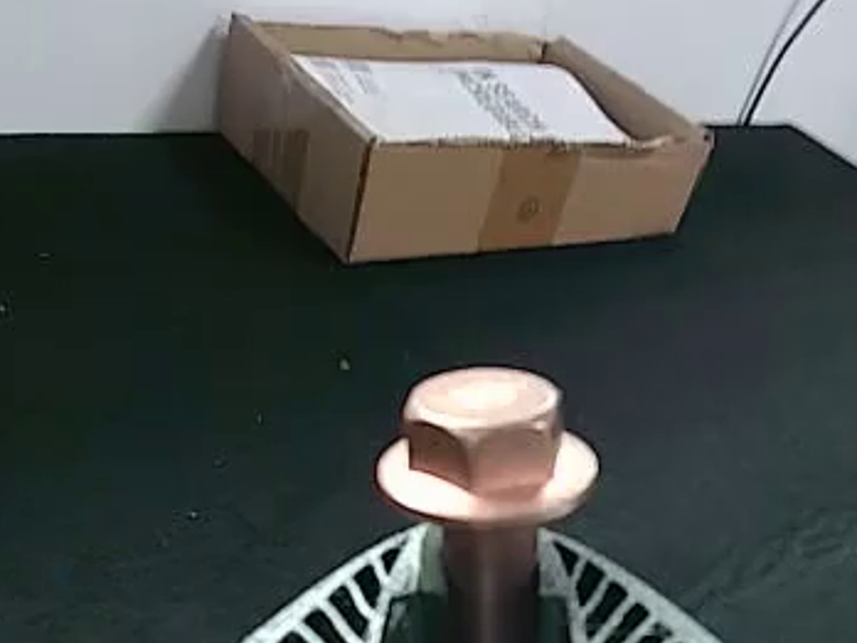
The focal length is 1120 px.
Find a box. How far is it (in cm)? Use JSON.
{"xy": [385, 200], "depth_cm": 52.9}
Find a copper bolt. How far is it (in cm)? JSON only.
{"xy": [488, 466], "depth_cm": 12.1}
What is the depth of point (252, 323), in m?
0.48
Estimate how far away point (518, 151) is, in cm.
56.3
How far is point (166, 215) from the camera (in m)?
0.53
